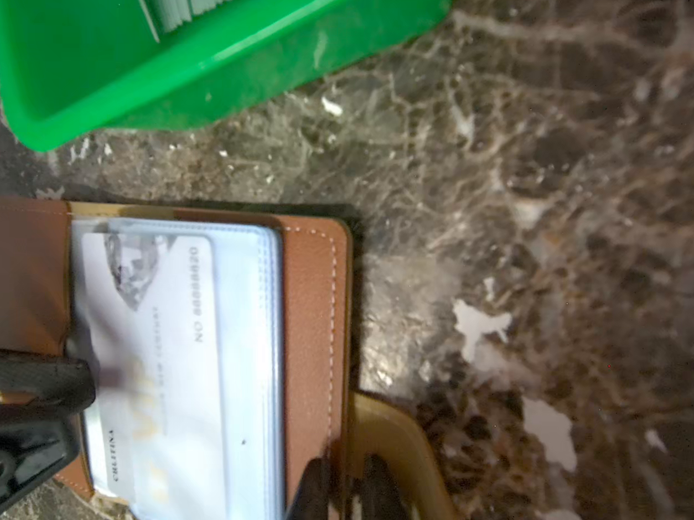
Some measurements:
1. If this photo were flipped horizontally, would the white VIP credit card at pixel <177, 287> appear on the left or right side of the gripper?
right
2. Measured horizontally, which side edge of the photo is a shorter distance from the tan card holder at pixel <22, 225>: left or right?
left
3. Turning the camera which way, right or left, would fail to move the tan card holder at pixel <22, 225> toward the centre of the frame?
right
